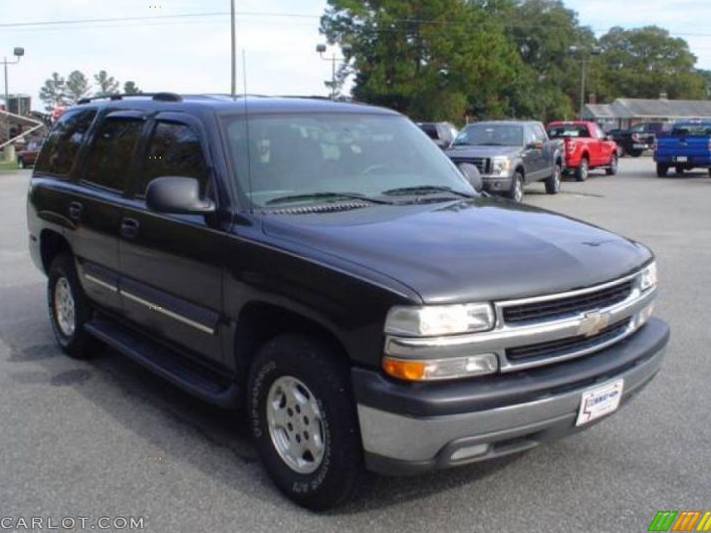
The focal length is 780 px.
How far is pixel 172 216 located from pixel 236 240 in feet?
2.34

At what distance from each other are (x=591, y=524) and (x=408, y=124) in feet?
9.10

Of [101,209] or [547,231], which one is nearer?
[547,231]

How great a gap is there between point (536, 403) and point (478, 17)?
5145cm

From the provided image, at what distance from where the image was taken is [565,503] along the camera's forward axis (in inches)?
143

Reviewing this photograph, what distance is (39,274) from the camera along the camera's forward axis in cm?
922

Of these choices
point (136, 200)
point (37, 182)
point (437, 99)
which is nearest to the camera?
point (136, 200)

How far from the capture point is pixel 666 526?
11.3ft

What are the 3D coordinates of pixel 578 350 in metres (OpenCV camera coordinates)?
(0.97, 0.37, 3.41)

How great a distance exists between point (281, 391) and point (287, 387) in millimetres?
77

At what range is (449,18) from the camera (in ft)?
163

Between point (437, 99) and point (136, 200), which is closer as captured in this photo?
point (136, 200)

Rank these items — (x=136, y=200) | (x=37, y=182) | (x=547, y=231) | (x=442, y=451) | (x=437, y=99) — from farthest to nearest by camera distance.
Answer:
(x=437, y=99) > (x=37, y=182) > (x=136, y=200) > (x=547, y=231) > (x=442, y=451)

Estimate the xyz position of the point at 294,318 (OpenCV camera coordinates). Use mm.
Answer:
(-286, 246, 3671)

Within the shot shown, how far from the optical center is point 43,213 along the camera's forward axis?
6206 mm

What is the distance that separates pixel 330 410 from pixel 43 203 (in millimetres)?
3940

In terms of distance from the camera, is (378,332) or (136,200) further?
(136,200)

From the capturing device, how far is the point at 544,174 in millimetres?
19332

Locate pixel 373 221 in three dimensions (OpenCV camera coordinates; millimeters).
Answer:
(86, -222, 3817)

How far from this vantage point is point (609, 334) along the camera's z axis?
3623mm

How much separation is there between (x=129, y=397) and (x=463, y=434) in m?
2.76

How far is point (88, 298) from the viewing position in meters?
5.60

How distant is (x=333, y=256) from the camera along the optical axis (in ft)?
11.0
